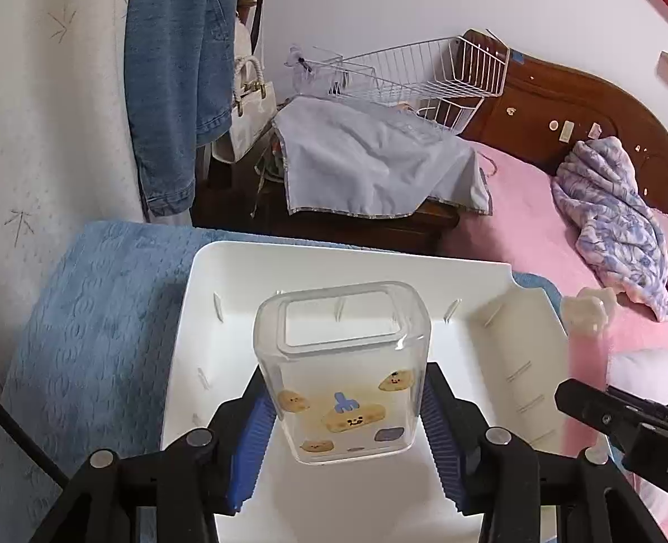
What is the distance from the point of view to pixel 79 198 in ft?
1.145

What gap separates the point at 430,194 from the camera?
81.1 cm

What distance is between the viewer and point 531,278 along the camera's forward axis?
43.0cm

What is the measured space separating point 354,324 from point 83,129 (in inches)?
15.56

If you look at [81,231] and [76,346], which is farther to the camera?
[81,231]

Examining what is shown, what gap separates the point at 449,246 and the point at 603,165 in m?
0.639

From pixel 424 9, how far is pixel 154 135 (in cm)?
88.4

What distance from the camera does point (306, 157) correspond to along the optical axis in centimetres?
70.2

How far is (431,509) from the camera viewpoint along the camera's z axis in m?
0.213

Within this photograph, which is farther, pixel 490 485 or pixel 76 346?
pixel 76 346

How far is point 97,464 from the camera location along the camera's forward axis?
0.058m

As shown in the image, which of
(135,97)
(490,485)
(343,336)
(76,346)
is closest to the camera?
(490,485)

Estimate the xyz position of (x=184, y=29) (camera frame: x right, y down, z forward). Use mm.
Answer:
(-233, -375, 398)

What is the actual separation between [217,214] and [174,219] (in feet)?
1.487

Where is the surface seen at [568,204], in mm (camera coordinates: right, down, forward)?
(710, -209, 853)

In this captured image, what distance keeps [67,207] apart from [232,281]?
0.293 meters

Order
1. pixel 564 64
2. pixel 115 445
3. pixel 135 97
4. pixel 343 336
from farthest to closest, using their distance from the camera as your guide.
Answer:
pixel 564 64
pixel 135 97
pixel 115 445
pixel 343 336

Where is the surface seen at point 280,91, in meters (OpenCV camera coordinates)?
(-0.144, -0.476, 0.812)

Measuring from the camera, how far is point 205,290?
254mm

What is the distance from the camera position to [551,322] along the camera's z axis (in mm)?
266

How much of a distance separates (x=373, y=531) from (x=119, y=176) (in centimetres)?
46.0

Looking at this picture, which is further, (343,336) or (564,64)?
(564,64)

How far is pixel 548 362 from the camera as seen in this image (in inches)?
10.30
